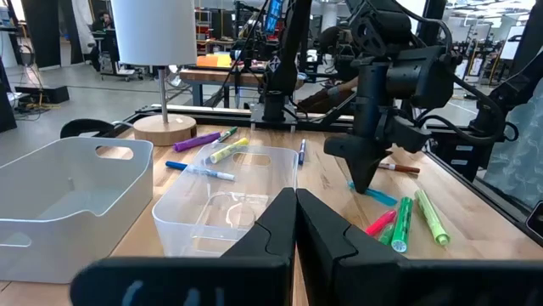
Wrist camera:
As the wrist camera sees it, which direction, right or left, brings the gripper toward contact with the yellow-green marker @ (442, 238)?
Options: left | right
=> right
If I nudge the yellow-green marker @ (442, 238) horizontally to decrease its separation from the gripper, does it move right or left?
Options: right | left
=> left
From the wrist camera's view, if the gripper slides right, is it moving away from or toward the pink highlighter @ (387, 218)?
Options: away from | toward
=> toward
